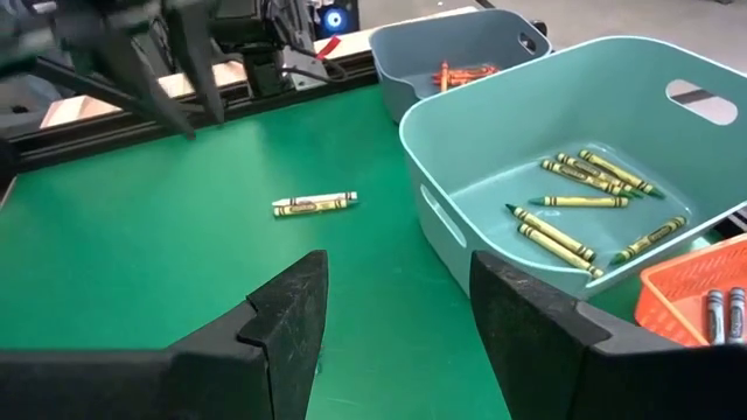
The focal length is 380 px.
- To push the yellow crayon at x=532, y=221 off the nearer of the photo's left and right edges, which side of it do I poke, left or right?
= left
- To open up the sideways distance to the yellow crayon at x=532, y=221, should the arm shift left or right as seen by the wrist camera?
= left
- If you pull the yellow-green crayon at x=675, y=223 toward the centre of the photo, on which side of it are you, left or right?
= left
